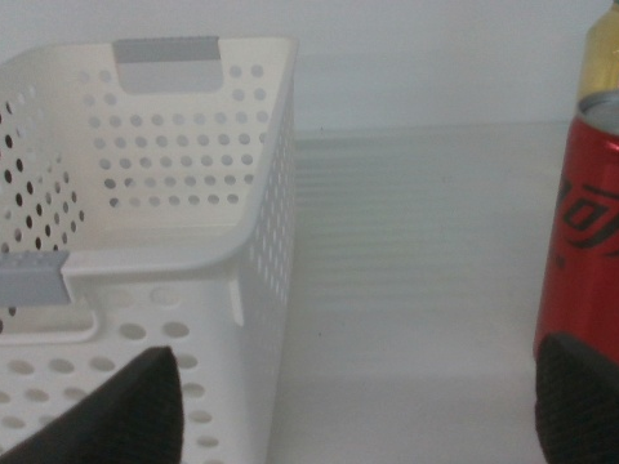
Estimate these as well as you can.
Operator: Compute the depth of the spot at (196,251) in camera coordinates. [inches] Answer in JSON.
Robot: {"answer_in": 7.7}
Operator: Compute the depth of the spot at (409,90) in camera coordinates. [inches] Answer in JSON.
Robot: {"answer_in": 24.1}
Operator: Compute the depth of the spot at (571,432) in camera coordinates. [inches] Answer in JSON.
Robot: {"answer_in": 4.0}
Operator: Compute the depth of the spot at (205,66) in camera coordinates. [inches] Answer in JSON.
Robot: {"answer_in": 16.4}
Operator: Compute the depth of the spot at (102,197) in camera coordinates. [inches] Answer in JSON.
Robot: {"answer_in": 18.4}
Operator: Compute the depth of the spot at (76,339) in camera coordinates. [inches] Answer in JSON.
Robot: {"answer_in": 8.7}
